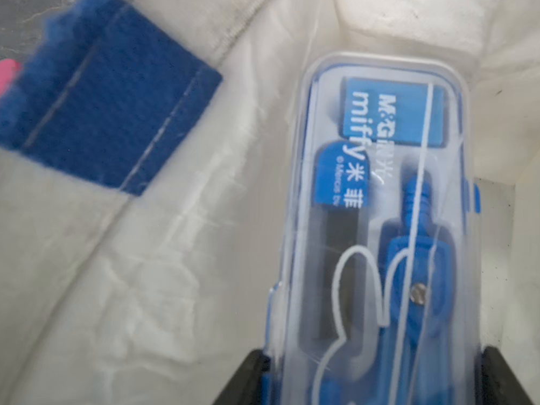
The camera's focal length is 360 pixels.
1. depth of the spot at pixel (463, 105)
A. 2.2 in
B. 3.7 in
B
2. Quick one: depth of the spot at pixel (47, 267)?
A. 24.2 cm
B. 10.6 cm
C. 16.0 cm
B
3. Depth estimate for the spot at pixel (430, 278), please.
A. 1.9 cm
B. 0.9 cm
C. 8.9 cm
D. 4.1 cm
C
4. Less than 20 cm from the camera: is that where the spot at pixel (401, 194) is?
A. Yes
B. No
A
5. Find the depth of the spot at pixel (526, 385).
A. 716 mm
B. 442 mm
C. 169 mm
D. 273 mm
C
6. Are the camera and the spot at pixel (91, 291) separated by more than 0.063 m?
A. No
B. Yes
B
